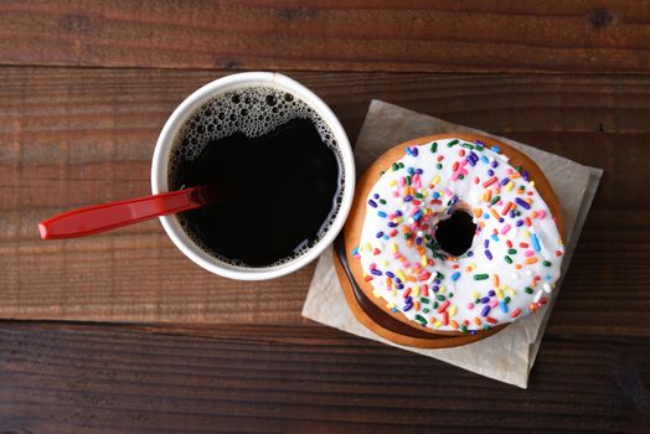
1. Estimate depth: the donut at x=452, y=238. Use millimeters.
Roughly 444 mm.
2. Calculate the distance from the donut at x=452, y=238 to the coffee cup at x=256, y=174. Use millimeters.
Roughly 94 mm.
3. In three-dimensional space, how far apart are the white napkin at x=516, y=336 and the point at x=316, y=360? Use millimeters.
Roughly 97 mm.
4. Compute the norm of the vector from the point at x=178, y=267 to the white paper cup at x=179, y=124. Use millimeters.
Roughly 84 mm.
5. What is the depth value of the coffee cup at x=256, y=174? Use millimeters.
Roughly 445 mm.
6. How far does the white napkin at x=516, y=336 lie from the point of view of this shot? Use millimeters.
Roughly 463 mm.
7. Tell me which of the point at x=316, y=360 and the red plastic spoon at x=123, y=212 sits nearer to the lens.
The red plastic spoon at x=123, y=212.
